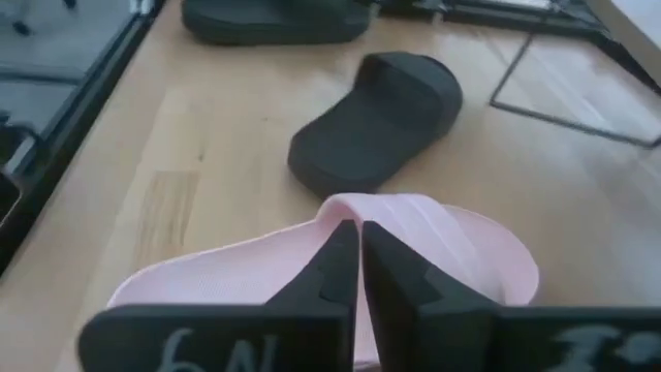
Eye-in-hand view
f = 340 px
Operator: Verify: width of the shelved black slide at (x=396, y=114) > 6 inches?
A: Yes
B: No
Robot: B
Operator: Report the depth value at the shelved black slide at (x=396, y=114).
A: 12 inches
B: 55 inches
C: 25 inches
Robot: A
